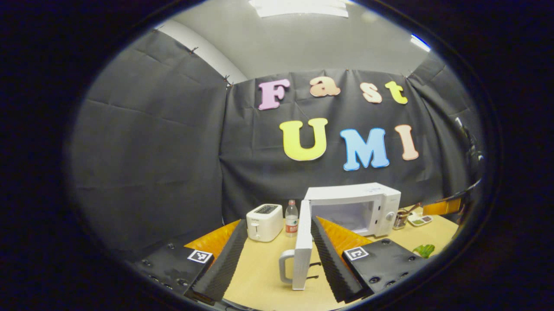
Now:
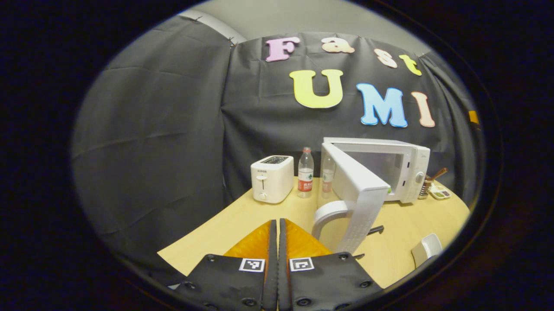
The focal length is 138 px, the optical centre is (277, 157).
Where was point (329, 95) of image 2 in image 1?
[314, 147]
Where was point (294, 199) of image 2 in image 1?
[283, 238]
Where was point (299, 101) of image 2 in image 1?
[288, 155]
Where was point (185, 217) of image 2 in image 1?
hidden
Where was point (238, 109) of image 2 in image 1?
[234, 159]
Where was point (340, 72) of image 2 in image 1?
[325, 121]
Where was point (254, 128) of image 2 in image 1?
[249, 177]
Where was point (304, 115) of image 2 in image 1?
[293, 166]
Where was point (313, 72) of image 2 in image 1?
[300, 123]
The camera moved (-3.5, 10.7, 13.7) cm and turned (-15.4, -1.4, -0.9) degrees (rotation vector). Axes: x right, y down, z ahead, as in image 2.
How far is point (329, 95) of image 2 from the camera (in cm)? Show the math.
Same point in image 1: (314, 147)
Lens distortion: too large to triangulate
Estimated depth ~ 72.3 cm
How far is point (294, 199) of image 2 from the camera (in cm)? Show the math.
Same point in image 1: (283, 238)
Lens distortion: too large to triangulate
Estimated depth ~ 56.8 cm
